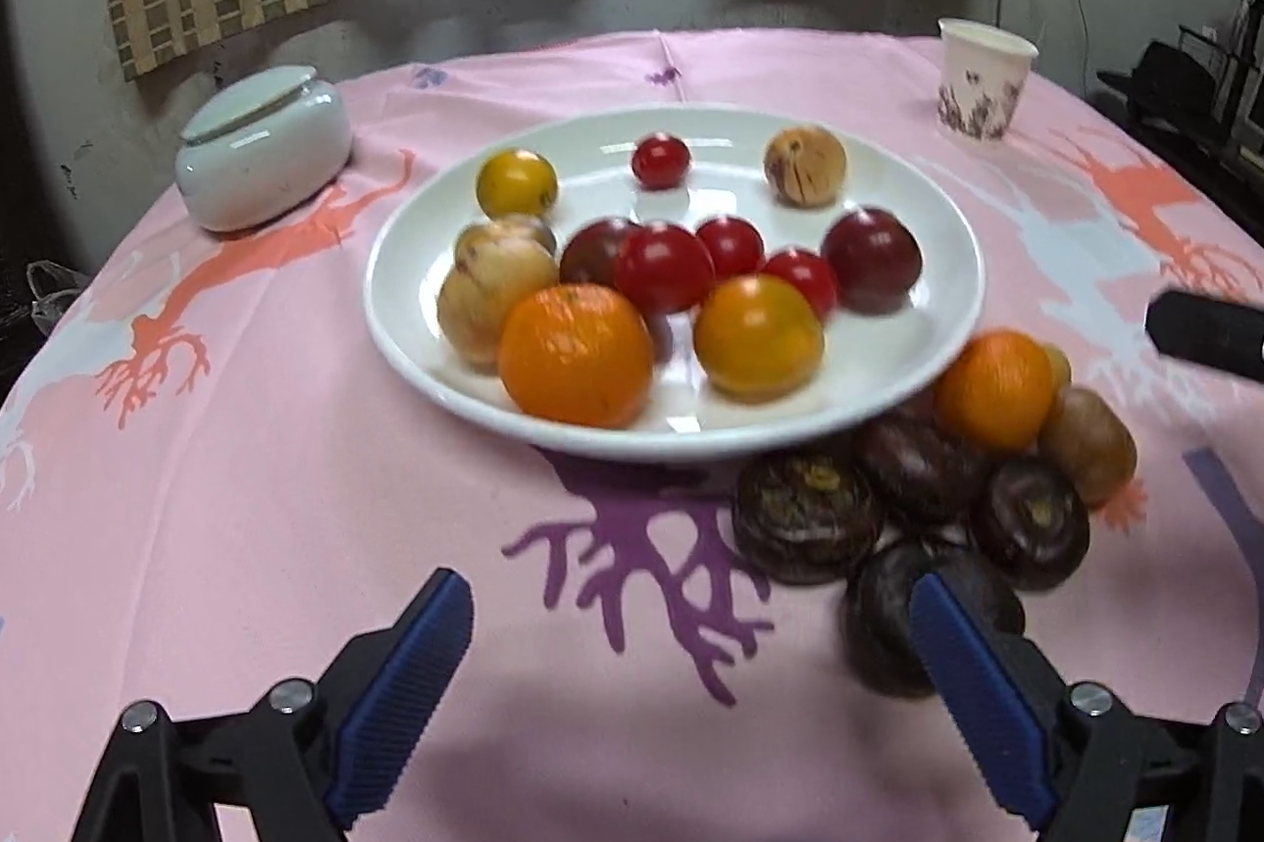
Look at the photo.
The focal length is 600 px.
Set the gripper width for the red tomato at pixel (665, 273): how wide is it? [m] 0.030 metres
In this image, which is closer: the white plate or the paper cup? the white plate
